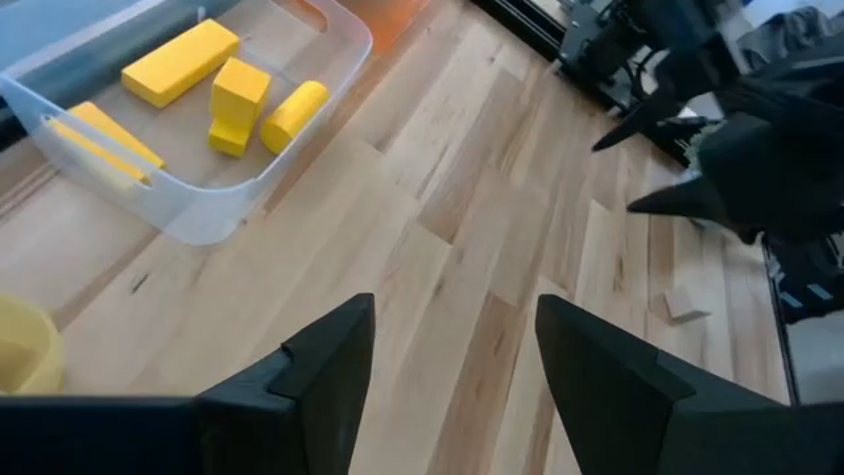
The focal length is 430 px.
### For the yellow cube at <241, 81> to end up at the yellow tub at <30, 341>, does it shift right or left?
left

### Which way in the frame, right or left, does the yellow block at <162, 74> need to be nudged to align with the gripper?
right

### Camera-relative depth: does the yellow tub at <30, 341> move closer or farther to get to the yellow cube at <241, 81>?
farther

